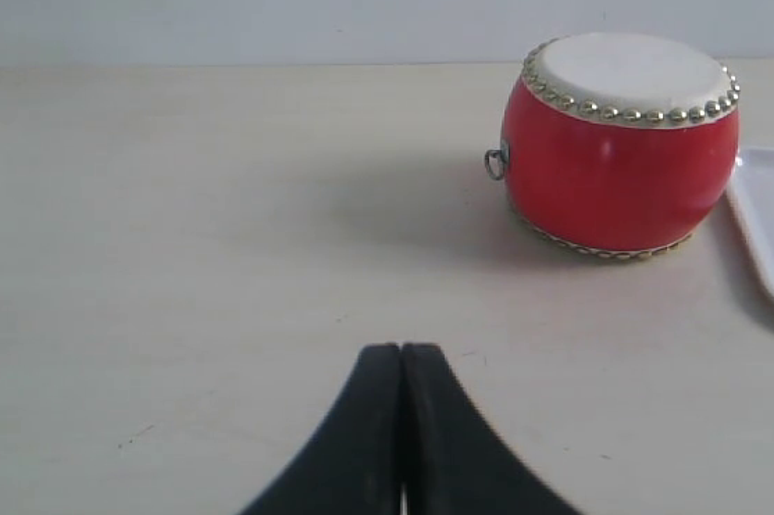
| width (the drum) | 13.5 cm |
| the drum range from camera | 37.4 cm |
